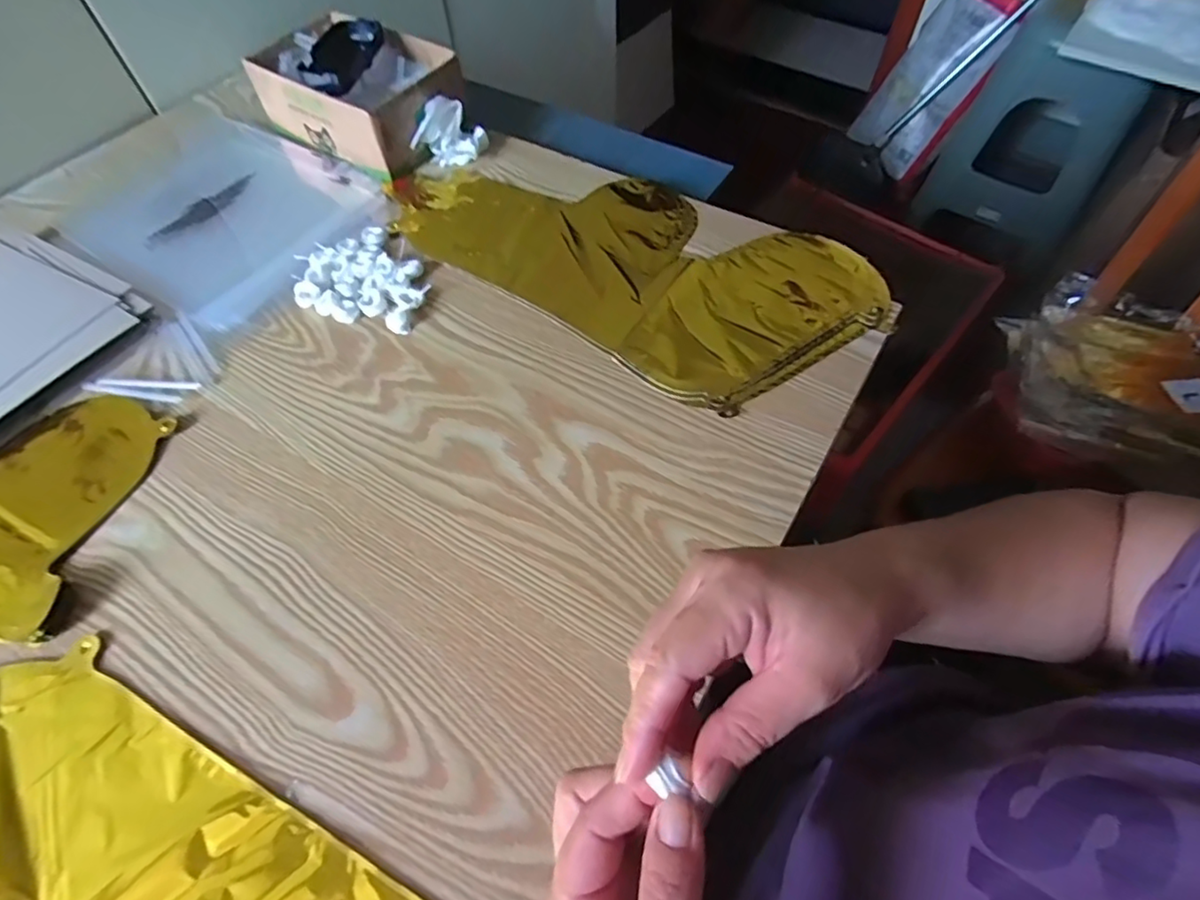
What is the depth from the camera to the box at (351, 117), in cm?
60.7
